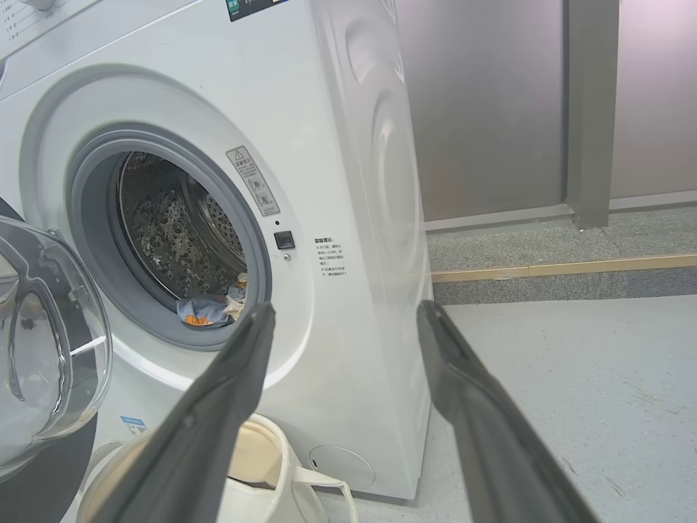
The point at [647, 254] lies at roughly 919 mm from the camera.
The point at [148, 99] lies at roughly 411 mm from the camera.
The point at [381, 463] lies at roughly 537 mm from the camera.
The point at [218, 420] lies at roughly 72 mm from the camera.
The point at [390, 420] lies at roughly 494 mm from the camera.
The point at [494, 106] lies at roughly 1141 mm from the camera.
